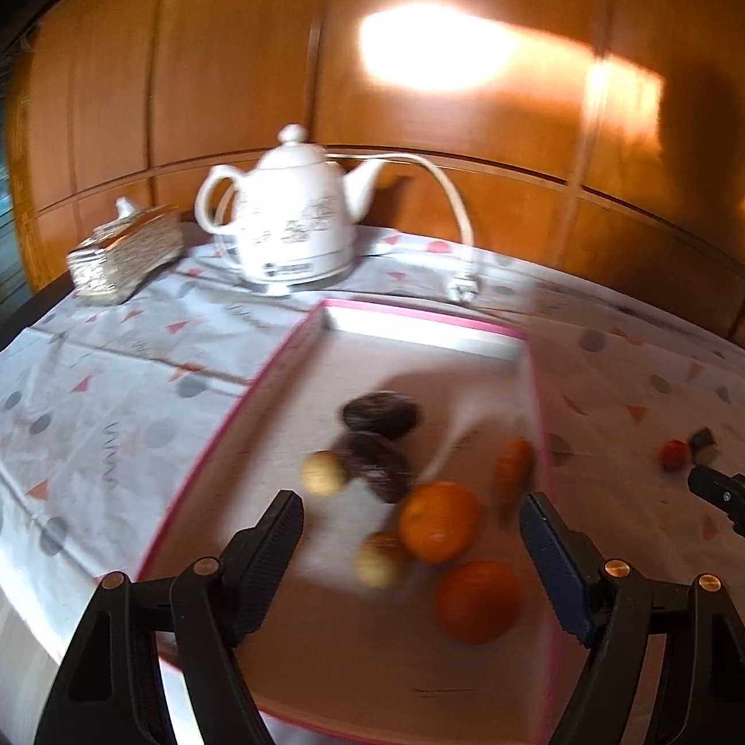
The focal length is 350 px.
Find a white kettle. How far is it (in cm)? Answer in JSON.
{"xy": [297, 208], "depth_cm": 31.8}
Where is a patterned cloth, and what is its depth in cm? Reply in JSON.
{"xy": [634, 373], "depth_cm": 33.6}
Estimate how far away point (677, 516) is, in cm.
20.3
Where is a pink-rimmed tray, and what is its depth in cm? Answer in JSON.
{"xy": [341, 658], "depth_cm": 12.6}
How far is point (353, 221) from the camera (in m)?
0.380
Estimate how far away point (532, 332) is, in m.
0.336
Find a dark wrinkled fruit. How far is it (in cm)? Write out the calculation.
Position in the image: (389, 415)
Opposite edges: (346, 404), (417, 421)
Size in the image = √((417 − 346)² + (421 − 404)²) = 73 px
Physical size ≈ 4.5 cm
Depth = focal length × physical size ÷ size in the image = 350 × 4.5 ÷ 73 = 21.6 cm
